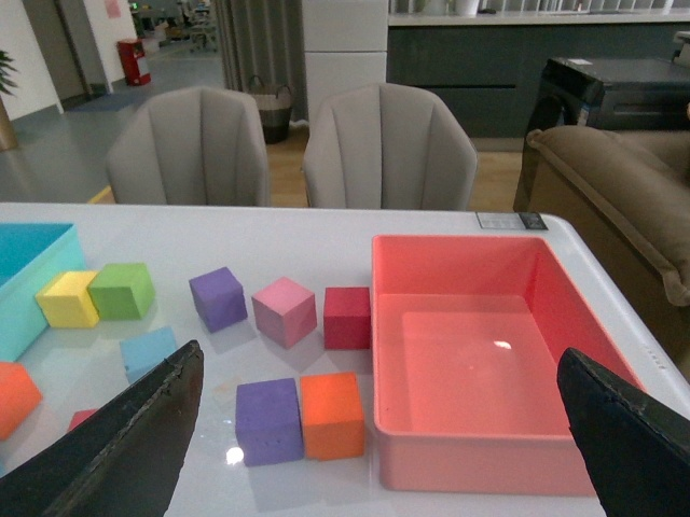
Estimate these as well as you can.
The z-distance from the camera to the spot at (157,117) is 46.4 in.
As the crow flies, the spot at (221,381) to the spot at (286,303) is 5.0 in.
The estimated depth of the spot at (138,119) from the camera is 45.9 in.
The spot at (286,303) is at a depth of 22.2 in.
Out of the spot at (76,381) and the spot at (546,158), the one further from the camera is the spot at (546,158).
The spot at (341,298) and the spot at (138,119) are 36.6 in apart.
Relative to the camera, the spot at (341,298) sits at a depth of 22.5 in.
The spot at (221,381) appears at a camera distance of 21.0 in.
